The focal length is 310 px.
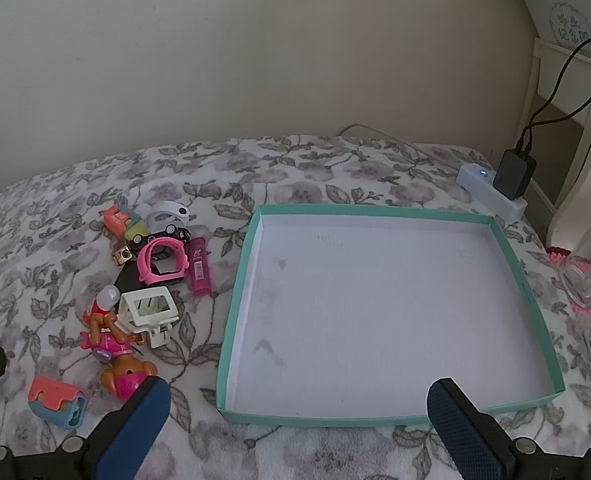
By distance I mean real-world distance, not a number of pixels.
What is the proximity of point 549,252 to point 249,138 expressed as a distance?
56.6cm

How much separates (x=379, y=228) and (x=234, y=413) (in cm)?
25.6

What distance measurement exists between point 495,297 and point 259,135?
504 mm

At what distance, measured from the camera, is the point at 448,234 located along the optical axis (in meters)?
0.346

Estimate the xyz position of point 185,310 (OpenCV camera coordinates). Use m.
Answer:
(-0.109, 0.067, 0.287)

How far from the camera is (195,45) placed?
48.4cm

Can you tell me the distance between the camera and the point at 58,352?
0.817 feet

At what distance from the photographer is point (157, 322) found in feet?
0.812

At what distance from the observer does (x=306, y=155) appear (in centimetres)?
50.0

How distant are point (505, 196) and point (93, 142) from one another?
827 millimetres

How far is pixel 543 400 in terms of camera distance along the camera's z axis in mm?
171

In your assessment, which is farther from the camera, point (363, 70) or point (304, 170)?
point (363, 70)

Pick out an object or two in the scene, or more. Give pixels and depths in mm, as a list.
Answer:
- teal tray [235, 315]: 249 mm

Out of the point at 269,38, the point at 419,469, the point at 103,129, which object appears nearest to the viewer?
the point at 419,469

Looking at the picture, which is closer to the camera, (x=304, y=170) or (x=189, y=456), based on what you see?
(x=189, y=456)

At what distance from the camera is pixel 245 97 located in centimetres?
55.1

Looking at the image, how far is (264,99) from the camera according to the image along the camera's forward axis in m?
0.553

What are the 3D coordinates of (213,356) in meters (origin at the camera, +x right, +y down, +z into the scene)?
(-0.072, 0.099, 0.249)
